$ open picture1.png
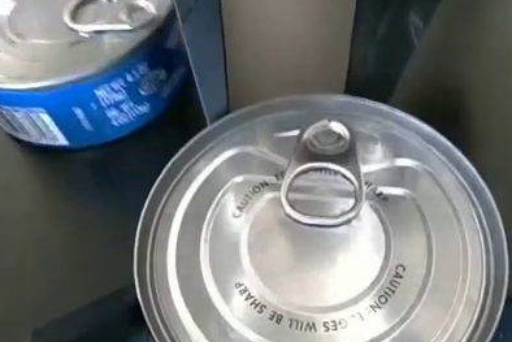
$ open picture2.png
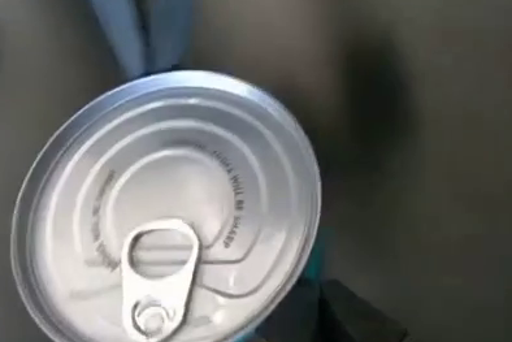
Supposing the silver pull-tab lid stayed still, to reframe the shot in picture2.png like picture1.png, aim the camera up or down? Down.
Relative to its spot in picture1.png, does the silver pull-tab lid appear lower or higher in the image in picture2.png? Lower.
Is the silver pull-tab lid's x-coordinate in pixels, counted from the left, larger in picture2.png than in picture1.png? No.
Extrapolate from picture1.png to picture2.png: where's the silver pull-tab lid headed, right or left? Left.
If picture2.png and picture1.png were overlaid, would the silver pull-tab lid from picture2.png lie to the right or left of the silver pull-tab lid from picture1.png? Left.
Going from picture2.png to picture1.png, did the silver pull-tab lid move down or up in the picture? Up.
